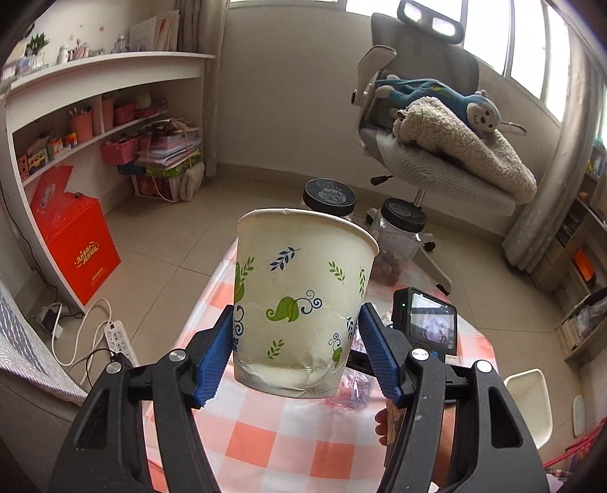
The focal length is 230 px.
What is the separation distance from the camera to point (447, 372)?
0.067m

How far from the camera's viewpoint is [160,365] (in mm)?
66

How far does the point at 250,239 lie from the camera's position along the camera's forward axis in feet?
0.345

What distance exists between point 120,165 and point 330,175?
1175 millimetres

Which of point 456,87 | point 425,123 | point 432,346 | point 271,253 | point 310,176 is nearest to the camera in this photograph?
point 271,253

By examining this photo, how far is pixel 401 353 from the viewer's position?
0.256ft

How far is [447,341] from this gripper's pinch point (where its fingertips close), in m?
0.179

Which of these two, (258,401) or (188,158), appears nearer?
(258,401)

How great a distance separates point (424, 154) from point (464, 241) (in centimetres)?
108.3

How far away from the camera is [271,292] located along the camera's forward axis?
9.4cm

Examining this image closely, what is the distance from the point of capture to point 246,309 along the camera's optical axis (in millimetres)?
97

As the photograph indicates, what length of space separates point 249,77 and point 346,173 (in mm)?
753

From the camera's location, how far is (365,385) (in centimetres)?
30.7

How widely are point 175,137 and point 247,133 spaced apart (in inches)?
15.99

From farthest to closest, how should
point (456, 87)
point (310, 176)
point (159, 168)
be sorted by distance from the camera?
point (310, 176) > point (159, 168) > point (456, 87)

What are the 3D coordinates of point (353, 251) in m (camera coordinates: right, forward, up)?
(0.024, 0.104, 0.000)

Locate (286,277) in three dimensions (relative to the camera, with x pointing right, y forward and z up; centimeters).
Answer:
(-0.5, 9.5, -1.1)

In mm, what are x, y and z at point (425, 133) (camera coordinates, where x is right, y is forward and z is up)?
(275, 406, 254)

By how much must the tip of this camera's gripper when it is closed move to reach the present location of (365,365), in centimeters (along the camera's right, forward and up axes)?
(6.5, 7.4, -7.7)

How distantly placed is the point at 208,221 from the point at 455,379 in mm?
1060

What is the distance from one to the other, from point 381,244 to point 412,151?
0.767ft

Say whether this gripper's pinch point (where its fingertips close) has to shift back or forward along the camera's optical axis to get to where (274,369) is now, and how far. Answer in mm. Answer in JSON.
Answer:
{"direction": "back", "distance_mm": 44}

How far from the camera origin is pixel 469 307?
803mm

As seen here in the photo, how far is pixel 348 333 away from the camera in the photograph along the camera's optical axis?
102 millimetres

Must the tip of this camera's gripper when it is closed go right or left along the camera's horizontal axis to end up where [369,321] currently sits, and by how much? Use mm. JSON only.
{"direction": "right", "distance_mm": 33}

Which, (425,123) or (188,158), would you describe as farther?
(188,158)
